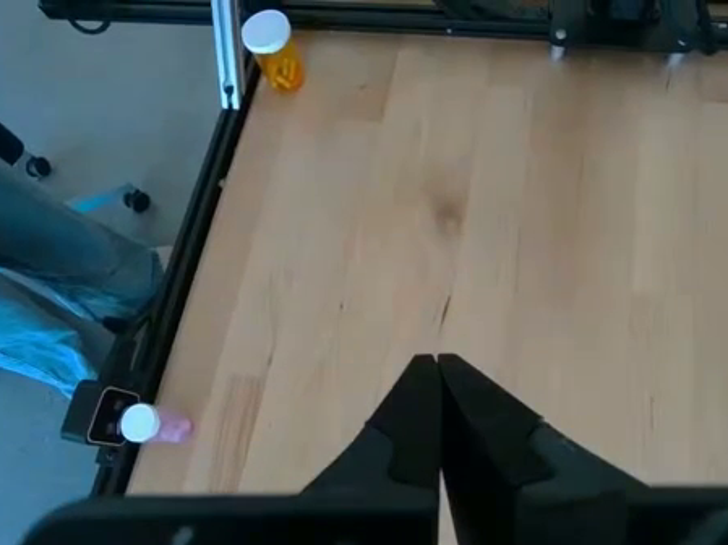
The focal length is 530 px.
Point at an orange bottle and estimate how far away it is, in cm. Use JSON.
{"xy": [268, 26], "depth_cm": 48.3}
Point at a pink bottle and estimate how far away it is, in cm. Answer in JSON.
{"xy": [149, 424], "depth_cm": 38.1}
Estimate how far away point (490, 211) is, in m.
0.464
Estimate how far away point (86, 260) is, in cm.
111.4
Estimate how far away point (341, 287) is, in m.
0.462
